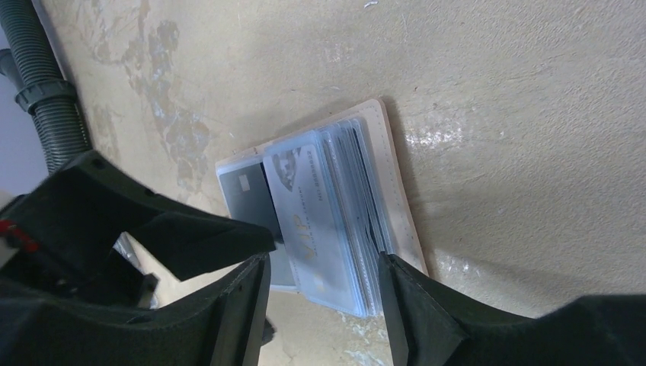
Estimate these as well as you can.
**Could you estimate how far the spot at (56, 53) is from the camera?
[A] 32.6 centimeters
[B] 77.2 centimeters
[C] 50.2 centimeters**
C

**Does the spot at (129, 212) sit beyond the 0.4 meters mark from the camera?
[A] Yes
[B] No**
B

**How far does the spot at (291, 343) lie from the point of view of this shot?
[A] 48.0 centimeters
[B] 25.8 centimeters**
B

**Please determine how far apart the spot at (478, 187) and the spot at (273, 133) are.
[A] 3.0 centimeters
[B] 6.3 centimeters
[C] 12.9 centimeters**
C

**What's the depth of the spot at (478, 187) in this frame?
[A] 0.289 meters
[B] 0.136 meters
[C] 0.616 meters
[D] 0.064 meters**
B

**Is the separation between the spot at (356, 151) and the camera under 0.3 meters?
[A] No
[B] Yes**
B

